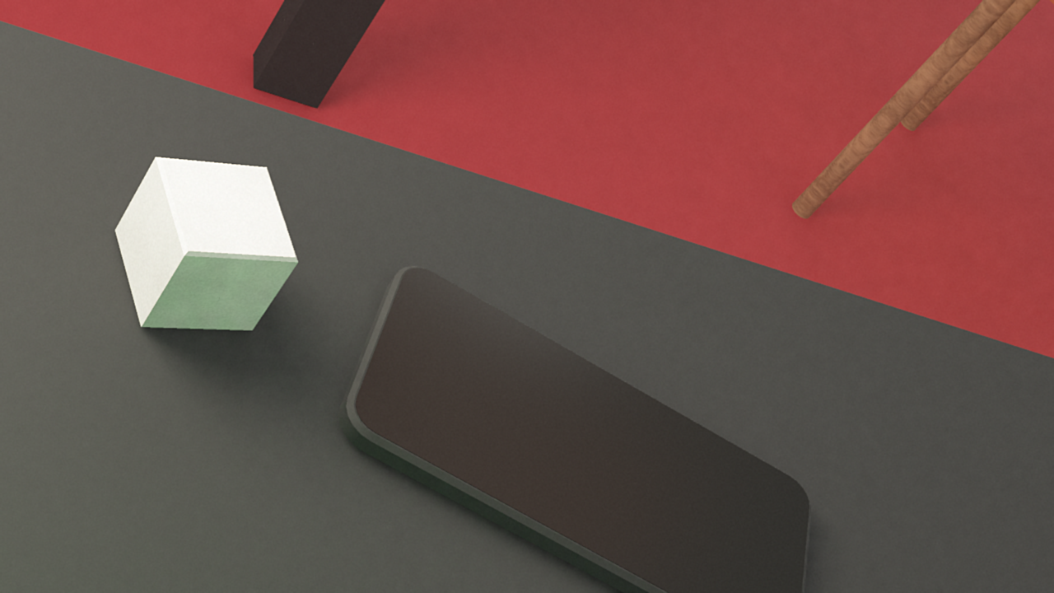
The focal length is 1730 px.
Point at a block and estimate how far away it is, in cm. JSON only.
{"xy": [204, 245], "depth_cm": 44.3}
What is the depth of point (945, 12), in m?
2.826
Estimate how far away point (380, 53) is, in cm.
198.8
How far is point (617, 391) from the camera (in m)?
0.528
